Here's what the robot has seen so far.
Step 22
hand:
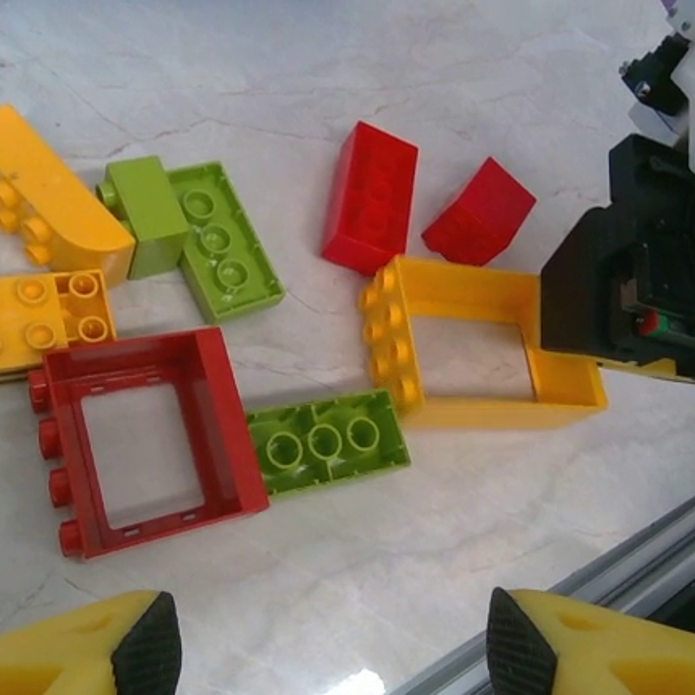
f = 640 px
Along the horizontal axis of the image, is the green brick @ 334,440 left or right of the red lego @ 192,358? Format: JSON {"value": "right"}
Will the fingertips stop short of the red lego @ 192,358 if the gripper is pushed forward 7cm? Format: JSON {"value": true}
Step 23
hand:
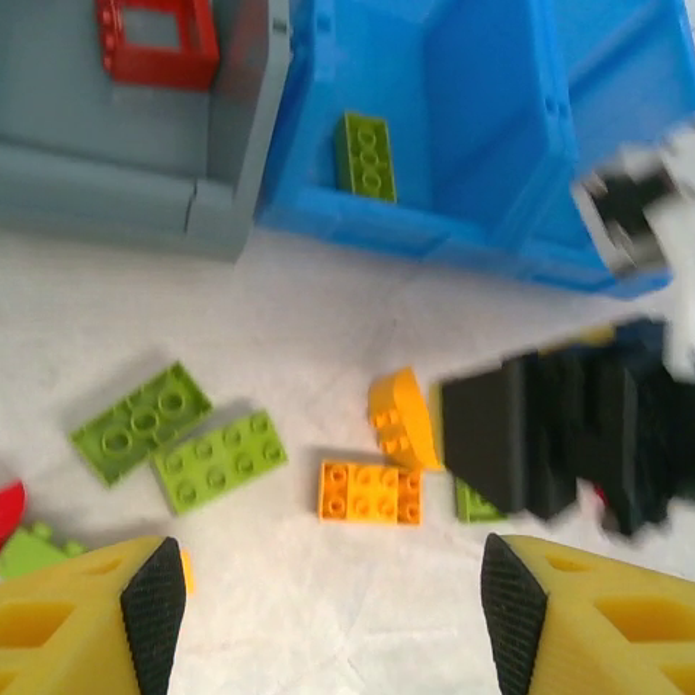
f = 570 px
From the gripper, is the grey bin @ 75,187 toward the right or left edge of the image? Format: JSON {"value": "left"}
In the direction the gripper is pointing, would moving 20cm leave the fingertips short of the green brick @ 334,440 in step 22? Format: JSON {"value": false}
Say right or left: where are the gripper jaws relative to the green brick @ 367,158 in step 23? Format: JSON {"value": "left"}
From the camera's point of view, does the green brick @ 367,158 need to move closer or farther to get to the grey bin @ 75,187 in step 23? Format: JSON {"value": "closer"}
